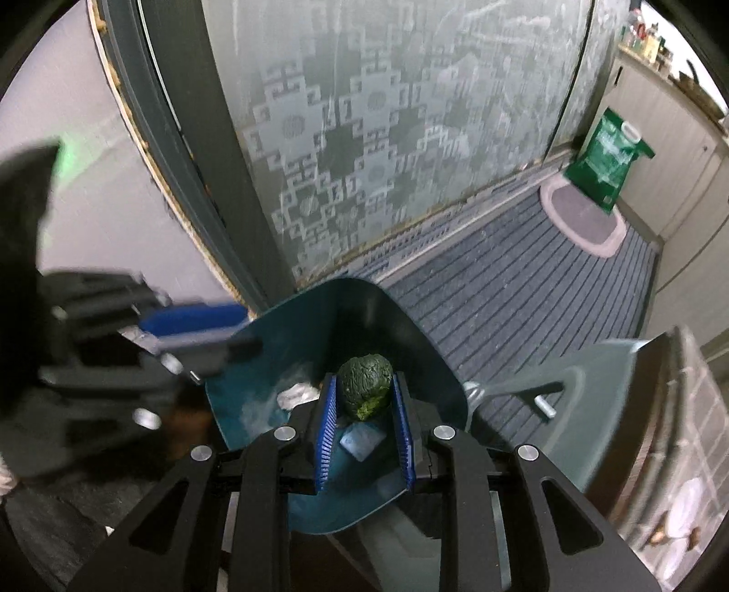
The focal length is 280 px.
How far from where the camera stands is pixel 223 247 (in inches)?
11.12

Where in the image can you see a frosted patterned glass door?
(364, 136)

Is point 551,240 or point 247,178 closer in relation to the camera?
point 247,178

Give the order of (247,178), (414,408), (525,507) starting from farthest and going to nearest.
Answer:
(247,178)
(414,408)
(525,507)

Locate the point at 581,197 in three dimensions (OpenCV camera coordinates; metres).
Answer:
(0.898, -0.449, 0.824)

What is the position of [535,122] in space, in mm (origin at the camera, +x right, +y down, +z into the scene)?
(444, -475, 500)

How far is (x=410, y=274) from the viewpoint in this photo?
0.650 meters

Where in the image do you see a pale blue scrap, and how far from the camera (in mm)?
(359, 439), 458 mm

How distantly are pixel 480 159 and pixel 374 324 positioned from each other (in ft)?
1.440

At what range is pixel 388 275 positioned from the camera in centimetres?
59.4

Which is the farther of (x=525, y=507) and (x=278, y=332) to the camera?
(x=278, y=332)

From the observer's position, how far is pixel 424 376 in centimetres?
30.9

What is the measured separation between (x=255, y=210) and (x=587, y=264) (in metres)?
0.917

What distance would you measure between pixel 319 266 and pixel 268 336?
0.183 metres

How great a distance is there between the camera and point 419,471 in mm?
66

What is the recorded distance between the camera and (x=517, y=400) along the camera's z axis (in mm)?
505

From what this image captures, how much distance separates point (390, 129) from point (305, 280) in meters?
0.278

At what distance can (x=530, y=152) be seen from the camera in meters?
0.616

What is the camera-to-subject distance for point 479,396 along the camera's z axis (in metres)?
0.370
